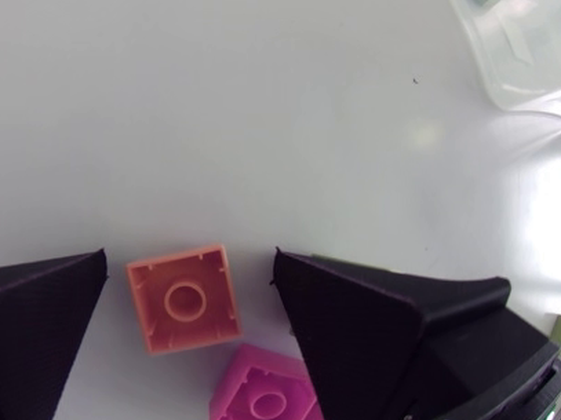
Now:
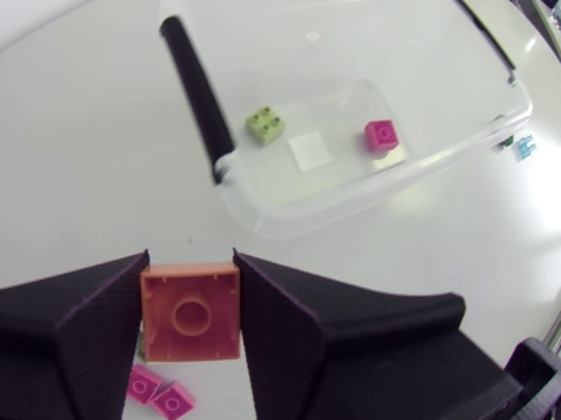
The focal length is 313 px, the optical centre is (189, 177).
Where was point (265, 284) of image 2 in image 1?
on the gripper
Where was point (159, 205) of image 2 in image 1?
[358, 3]
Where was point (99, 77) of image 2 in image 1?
out of view
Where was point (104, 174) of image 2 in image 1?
out of view
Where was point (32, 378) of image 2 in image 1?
on the gripper
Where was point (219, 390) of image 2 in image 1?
hidden
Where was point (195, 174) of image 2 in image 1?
out of view
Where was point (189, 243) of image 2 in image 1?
[414, 84]
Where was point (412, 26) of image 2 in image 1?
out of view
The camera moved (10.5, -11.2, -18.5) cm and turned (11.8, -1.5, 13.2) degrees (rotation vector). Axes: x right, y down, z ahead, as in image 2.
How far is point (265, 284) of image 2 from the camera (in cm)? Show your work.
In image 1: it moves with the camera, so can't triangulate
Depth ≈ 7.1 cm
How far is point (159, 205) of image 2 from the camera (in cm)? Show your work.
In image 1: (358, 3)
Lens distortion: too large to triangulate
Depth ≈ 33.0 cm
